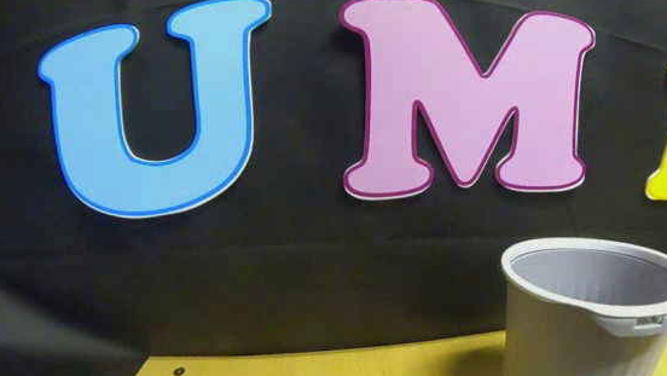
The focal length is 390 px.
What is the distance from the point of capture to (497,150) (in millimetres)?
460

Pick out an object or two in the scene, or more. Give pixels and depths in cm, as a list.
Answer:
- ribbed grey garbage bin (590, 342): 25.4 cm

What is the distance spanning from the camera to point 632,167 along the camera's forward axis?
17.96 inches

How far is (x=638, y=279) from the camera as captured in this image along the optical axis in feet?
1.18

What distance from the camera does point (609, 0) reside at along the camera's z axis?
1.263ft

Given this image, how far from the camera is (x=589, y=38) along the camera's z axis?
1.334 ft

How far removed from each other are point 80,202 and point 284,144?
0.30 metres

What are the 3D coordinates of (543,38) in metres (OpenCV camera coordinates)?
(0.248, -0.234, 0.411)

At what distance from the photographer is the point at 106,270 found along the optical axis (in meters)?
0.49

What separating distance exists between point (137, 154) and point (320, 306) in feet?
1.15

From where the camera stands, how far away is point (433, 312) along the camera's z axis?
1.771ft

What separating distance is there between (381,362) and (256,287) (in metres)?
0.25

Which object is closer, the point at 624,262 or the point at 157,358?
the point at 624,262

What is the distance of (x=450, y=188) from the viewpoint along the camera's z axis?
476 millimetres

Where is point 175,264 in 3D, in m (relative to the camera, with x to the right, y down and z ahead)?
(-0.225, 0.109, 0.504)

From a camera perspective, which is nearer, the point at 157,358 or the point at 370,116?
the point at 370,116

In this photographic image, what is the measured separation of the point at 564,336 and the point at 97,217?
57.8cm
